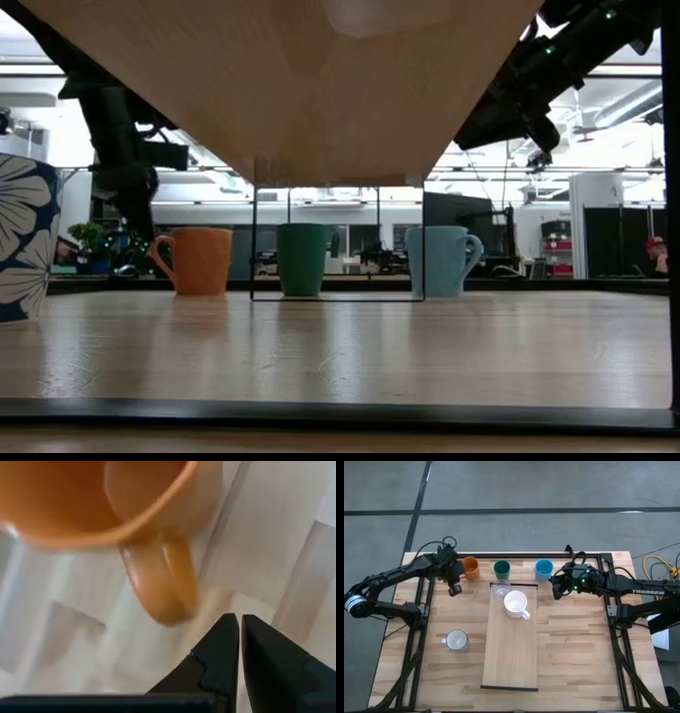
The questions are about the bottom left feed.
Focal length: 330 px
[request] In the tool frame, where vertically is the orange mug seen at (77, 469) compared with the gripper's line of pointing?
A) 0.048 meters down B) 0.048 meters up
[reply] B
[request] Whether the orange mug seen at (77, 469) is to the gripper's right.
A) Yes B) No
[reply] B
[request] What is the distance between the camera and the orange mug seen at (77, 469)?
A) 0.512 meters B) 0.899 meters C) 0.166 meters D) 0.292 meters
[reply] C
